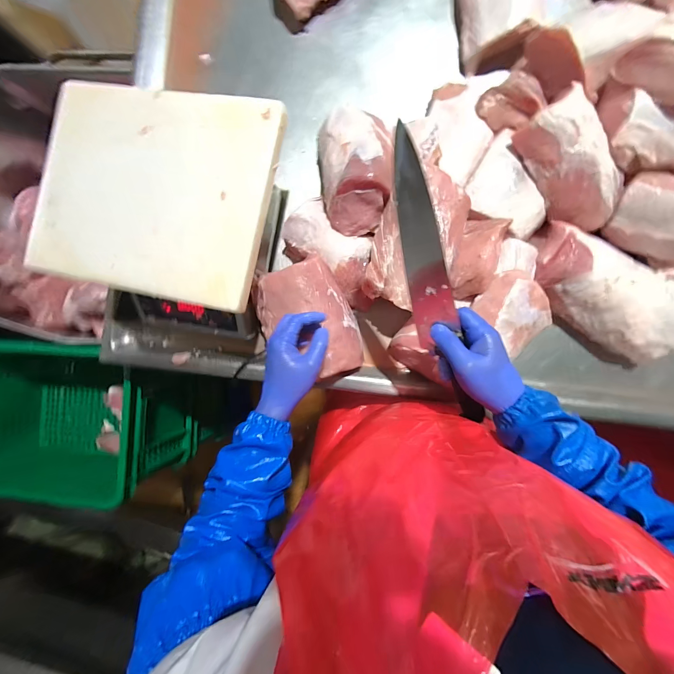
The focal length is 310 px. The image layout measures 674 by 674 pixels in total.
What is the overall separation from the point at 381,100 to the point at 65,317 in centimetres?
97.4

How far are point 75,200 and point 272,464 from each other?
50.9cm

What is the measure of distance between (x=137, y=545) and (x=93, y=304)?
1.135m

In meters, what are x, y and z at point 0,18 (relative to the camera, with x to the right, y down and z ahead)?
(-1.084, -1.028, 0.995)

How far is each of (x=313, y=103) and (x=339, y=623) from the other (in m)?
0.705

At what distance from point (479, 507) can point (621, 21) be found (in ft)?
2.148

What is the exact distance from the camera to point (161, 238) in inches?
18.09

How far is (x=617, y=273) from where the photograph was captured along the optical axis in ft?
1.429

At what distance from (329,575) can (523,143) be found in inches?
22.72

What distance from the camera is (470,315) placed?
1.172 ft

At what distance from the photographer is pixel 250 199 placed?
430 millimetres

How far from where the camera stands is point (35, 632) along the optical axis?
1.103 metres

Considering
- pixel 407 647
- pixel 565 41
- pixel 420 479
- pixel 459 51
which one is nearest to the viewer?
pixel 407 647

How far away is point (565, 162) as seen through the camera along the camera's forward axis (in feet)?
1.430

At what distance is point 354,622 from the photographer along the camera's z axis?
6.04 inches

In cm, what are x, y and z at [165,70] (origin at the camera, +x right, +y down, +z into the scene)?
(-32.7, -50.8, 58.9)

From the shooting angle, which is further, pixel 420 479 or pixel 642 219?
pixel 642 219

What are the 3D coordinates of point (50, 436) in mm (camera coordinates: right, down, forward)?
(-894, 311, 963)

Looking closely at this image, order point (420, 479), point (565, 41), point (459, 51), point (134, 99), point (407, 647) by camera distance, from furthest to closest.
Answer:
point (459, 51), point (134, 99), point (565, 41), point (420, 479), point (407, 647)

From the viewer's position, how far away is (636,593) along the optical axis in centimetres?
15.7

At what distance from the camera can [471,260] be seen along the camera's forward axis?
452 mm

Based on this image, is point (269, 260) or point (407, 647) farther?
point (269, 260)

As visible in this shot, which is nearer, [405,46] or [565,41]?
[565,41]
